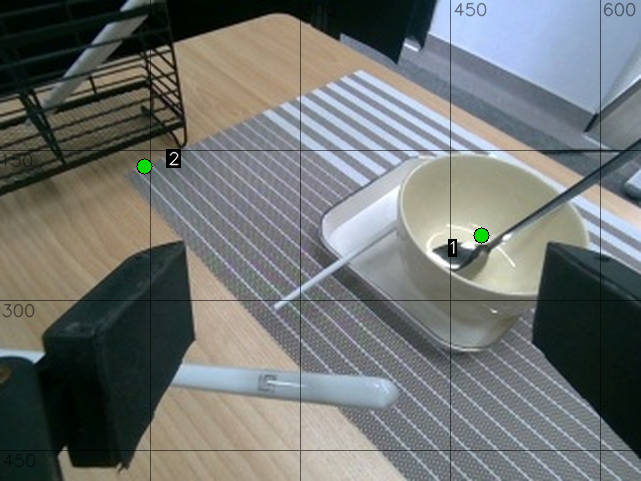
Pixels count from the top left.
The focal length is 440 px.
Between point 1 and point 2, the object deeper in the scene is point 2.
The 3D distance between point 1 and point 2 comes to 286 millimeters.
